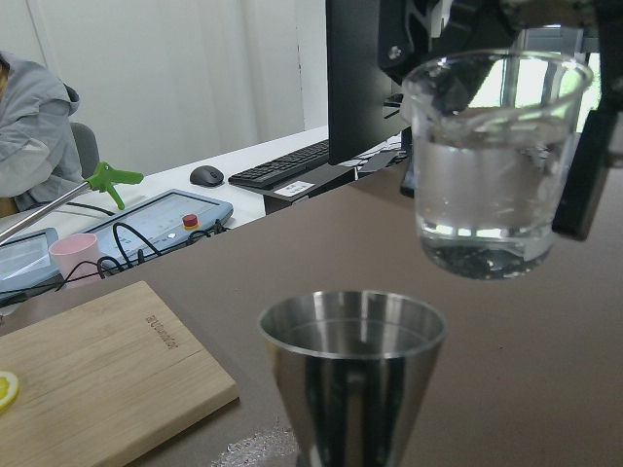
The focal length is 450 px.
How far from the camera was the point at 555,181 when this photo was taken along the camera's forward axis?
0.153m

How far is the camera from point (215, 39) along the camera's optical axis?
2599 millimetres

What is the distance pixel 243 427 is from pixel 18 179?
3.194 feet

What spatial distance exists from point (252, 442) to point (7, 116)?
1066mm

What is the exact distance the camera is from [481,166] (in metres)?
0.152

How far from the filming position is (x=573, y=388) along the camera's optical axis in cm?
39.7

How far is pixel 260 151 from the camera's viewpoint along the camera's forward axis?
1.503 meters

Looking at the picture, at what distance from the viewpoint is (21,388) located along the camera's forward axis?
419 millimetres

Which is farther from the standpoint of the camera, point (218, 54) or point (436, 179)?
point (218, 54)

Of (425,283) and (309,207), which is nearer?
(425,283)

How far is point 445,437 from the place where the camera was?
1.190 feet

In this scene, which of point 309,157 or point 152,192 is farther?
point 309,157

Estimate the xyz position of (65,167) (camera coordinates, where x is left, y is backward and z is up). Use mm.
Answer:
(685, -1258, 190)

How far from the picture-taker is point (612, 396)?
386 millimetres

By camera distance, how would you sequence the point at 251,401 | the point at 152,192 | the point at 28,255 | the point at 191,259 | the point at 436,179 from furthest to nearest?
the point at 152,192
the point at 28,255
the point at 191,259
the point at 251,401
the point at 436,179

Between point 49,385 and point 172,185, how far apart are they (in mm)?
879

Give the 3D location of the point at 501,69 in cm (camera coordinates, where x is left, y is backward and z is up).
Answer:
(-6.0, -14.3, 5.3)

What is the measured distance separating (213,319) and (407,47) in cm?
40.0

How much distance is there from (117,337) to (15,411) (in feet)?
0.363

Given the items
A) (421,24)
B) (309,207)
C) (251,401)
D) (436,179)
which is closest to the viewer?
(436,179)

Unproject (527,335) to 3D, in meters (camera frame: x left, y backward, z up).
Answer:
(-0.220, -0.463, -0.101)

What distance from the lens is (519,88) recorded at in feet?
0.464

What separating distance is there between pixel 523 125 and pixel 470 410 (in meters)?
0.312
